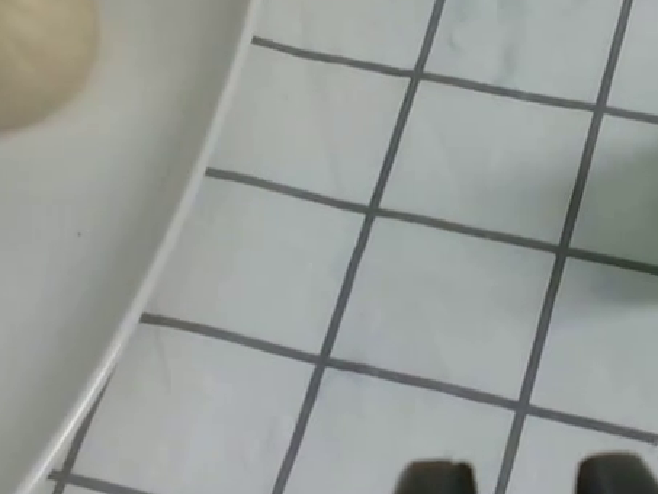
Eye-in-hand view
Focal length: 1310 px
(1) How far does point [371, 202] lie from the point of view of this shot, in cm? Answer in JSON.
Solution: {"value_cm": 34}
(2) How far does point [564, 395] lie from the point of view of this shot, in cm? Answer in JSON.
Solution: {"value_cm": 30}
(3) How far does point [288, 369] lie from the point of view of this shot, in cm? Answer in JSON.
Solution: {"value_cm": 32}
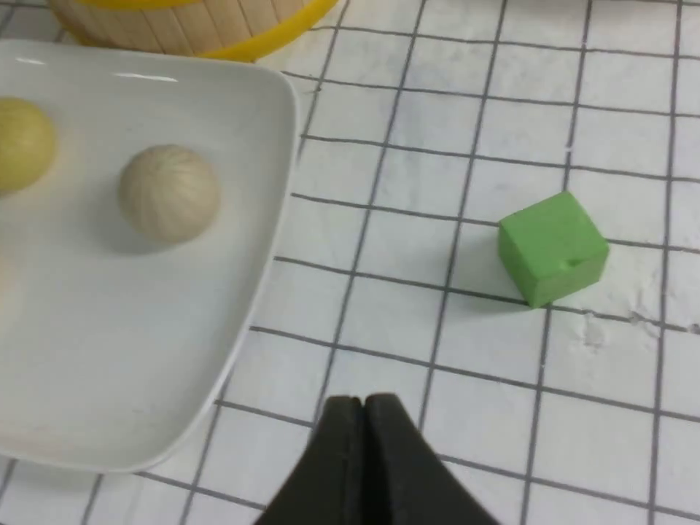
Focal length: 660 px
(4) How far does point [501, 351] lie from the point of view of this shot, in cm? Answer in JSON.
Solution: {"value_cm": 32}
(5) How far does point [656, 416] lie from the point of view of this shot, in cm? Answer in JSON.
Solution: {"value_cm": 29}
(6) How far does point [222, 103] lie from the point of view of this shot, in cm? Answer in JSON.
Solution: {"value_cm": 40}
